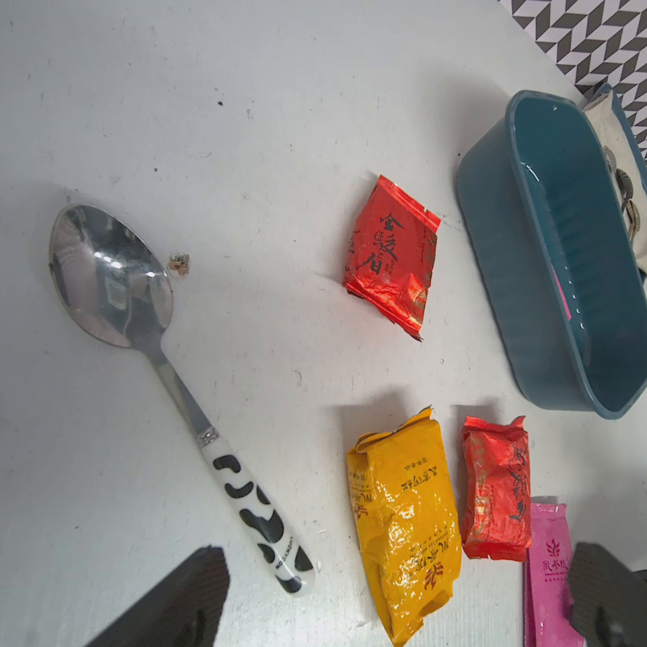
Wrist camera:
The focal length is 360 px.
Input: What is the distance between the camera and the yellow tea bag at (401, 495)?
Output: That's 197 millimetres.
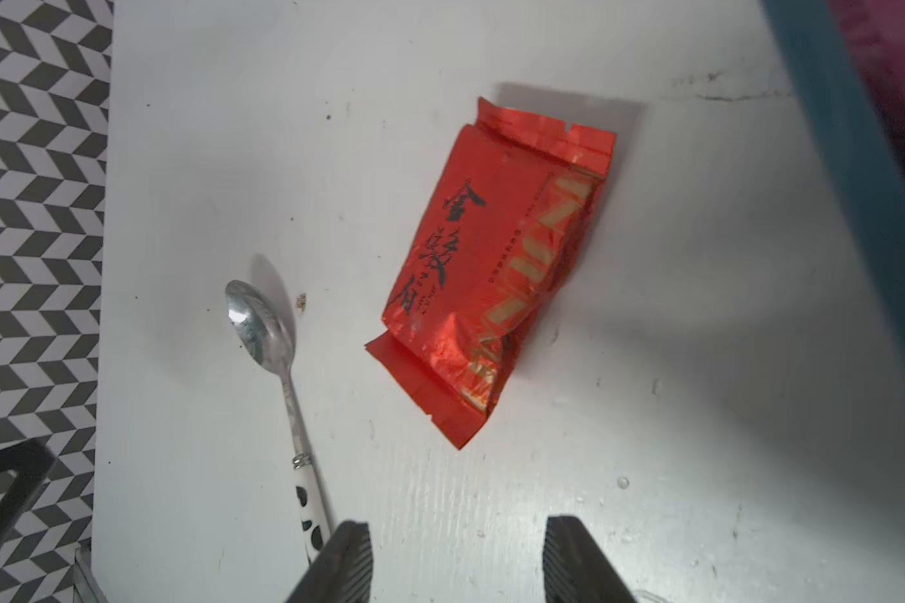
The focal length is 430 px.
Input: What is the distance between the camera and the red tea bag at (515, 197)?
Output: That's 126 millimetres.
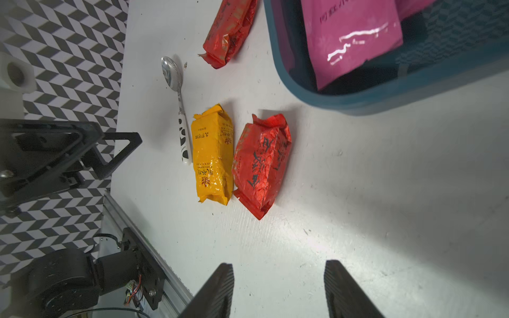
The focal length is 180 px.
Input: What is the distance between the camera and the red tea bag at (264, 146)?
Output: That's 165 millimetres.
